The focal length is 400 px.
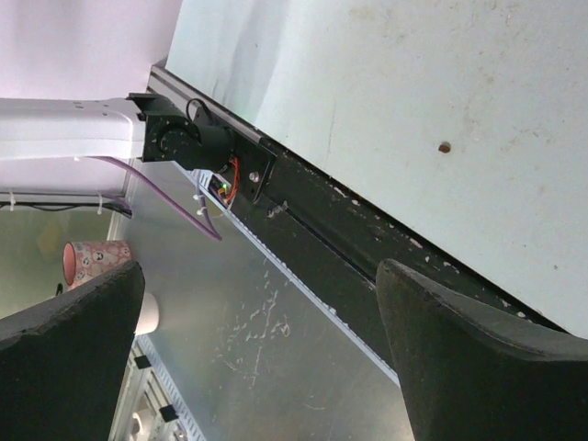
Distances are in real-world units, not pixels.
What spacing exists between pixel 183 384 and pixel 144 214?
329 millimetres

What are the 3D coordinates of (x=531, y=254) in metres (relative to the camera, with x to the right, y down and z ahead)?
(0.180, 0.026, 0.316)

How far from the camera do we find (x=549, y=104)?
1.008 feet

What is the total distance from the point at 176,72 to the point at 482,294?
59.3 centimetres

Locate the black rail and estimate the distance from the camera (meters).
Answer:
(344, 239), 0.431 meters

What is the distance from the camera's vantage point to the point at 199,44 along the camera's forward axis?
24.83 inches

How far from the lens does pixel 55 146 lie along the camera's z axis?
1.273 ft

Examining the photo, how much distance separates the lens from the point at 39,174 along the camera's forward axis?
0.706 metres

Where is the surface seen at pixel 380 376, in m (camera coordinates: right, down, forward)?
(0.085, 0.155, 0.401)

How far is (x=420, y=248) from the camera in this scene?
0.374 m

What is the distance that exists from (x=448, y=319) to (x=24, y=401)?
91 mm

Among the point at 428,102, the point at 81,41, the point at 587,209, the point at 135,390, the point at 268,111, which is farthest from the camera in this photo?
the point at 135,390

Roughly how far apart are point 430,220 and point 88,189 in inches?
27.10

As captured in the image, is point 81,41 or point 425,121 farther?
point 81,41

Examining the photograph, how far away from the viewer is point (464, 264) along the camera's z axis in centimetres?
35.0

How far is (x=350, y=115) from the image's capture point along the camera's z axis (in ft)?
1.407

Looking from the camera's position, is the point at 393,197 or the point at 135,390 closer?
the point at 393,197

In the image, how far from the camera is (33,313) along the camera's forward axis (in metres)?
0.089
